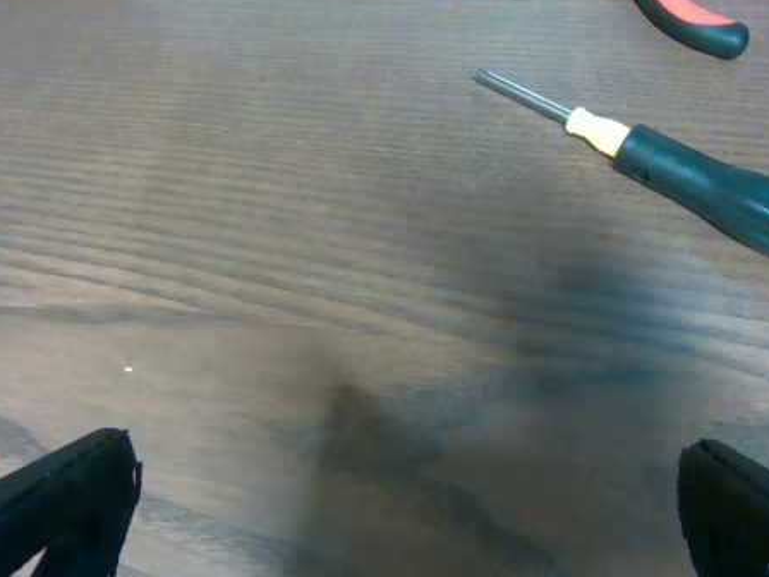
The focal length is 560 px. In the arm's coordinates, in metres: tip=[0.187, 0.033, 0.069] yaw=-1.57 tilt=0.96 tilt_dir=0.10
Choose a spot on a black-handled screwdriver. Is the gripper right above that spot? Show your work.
Black-handled screwdriver: pixel (752, 205)
Going straight down, the gripper lands at: (442, 512)
Error right in the picture ≈ 0.104 m
Error up in the picture ≈ 0.090 m
Picture right, in the arm's axes = (cos(yaw), sin(yaw)) = (cos(-1.57), sin(-1.57)) = (0.001, -1.000)
Picture up, in the arm's axes = (-sin(yaw), cos(yaw)) = (1.000, 0.001)
Move = error right × picture right + error up × picture up = 0.104 × (0.001, -1.000) + 0.090 × (1.000, 0.001) = (0.090, -0.104) m
New position = tip + move = (0.187, 0.033) + (0.090, -0.104) = (0.277, -0.071) m
Distance to move = √(0.090² + (-0.104)²) = 0.138 m
Lined up (within 0.02 m)? 0.138 ≥ 0.02, so no
